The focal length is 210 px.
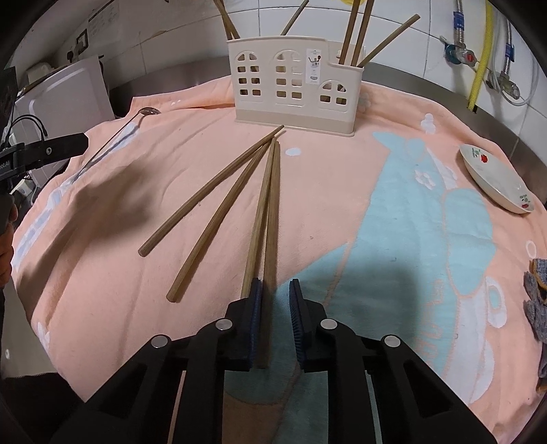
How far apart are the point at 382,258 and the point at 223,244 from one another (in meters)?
0.119

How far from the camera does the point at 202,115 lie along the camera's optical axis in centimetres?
33.8

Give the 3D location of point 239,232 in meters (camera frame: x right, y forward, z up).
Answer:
(-0.026, 0.159, 0.000)

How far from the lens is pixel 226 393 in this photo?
88 mm

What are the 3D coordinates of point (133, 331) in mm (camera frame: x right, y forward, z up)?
(-93, 106, -66)

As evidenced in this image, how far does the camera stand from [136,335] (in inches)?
4.11

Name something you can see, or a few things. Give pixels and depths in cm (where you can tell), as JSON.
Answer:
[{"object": "cream holder", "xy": [295, 85], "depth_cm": 23.3}, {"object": "dish", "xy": [496, 183]}]

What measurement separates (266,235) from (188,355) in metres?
0.108

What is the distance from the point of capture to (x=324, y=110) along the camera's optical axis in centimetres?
25.2

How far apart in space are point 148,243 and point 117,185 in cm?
13.0

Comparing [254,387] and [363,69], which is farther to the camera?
[363,69]

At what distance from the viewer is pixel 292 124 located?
282 millimetres

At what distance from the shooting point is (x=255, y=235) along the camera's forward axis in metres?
0.156

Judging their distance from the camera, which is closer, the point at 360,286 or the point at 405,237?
the point at 360,286

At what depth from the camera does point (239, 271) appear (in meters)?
0.137

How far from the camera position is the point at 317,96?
0.238 meters

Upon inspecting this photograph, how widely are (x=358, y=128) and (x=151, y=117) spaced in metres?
0.404

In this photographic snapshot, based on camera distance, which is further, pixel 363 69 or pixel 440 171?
pixel 440 171
